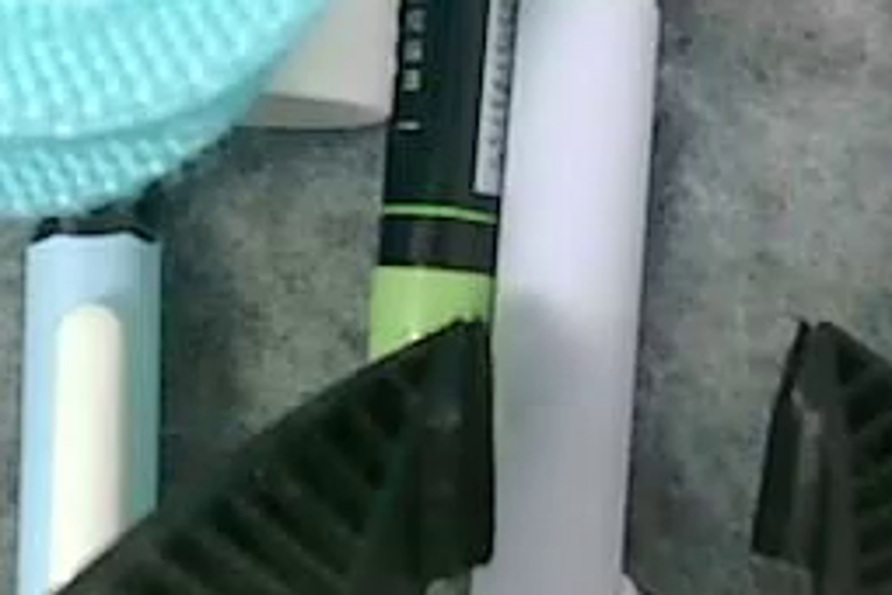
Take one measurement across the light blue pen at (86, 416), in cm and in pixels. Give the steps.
Actual size ≈ 1.1 cm
Edge pixels: (23, 415), (159, 418)
Apparent size = √((159 − 23)² + (418 − 415)²) = 136 px
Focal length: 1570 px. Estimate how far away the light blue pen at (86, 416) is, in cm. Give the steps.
Depth = focal length × actual size / apparent size = 1570 × 1.1 / 136 = 12.7 cm
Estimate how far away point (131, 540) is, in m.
0.10
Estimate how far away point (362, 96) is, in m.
0.13
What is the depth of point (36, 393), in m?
0.12
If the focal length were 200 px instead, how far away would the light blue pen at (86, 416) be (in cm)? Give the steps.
Depth = focal length × actual size / apparent size = 200 × 1.1 / 136 = 1.6 cm
